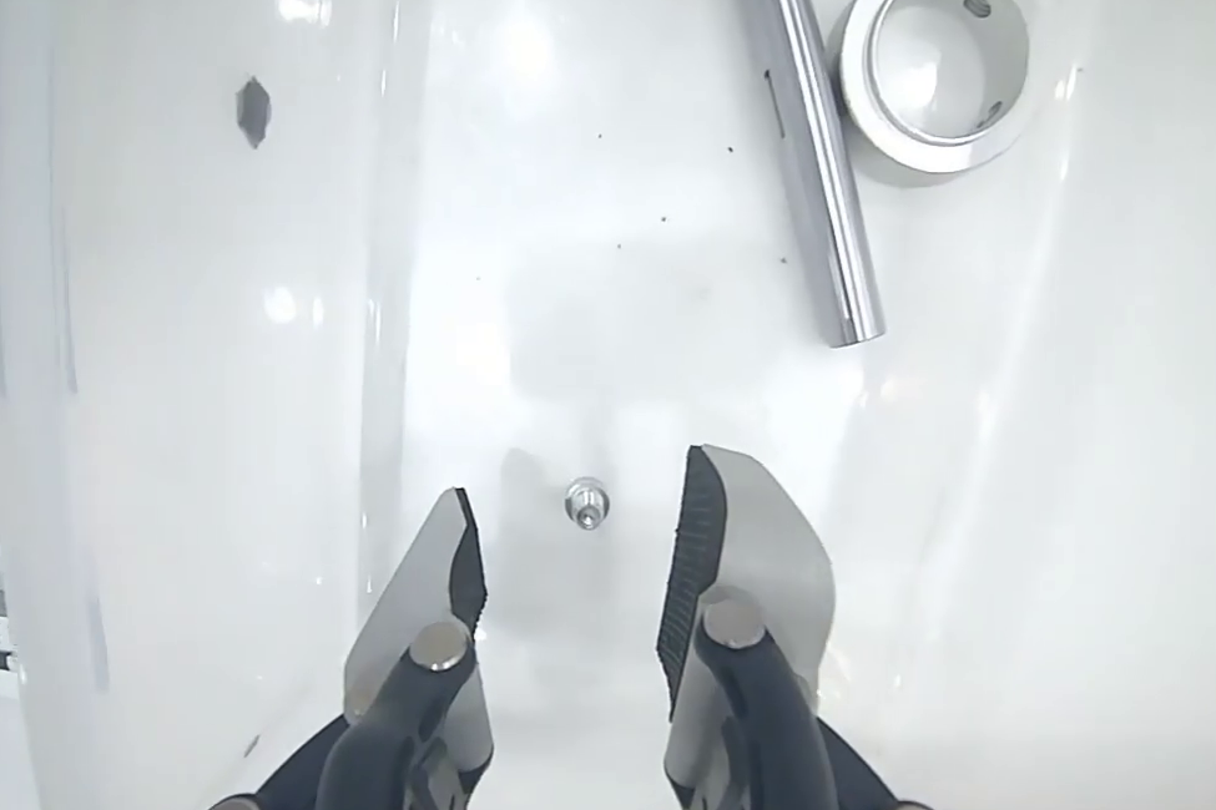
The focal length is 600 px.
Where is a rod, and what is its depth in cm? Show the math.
Pixel: (803, 119)
Edges: (764, 78), (825, 63)
Apparent span = √((825 - 764)² + (78 - 63)²) = 63 px
Real span ≈ 1.5 cm
Distance = focal length × real span / apparent span = 600 × 1.5 / 63 = 14.3 cm
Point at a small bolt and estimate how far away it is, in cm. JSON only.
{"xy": [585, 501], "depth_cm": 17.4}
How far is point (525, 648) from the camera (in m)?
0.185
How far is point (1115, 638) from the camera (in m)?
0.188
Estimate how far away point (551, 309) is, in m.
0.162
